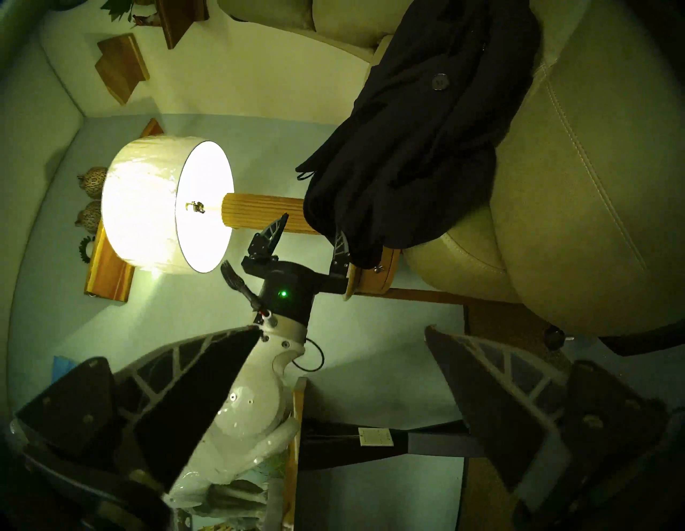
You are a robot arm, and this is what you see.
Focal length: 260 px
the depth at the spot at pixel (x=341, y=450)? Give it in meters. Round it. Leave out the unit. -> 0.71
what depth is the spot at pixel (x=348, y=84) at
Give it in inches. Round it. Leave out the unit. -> 49
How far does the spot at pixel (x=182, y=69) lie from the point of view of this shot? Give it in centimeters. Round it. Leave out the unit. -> 115
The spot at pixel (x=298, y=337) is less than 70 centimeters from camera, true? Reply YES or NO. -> YES
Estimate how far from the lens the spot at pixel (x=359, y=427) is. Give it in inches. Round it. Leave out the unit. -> 32
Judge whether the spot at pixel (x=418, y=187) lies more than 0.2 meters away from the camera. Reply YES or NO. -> YES
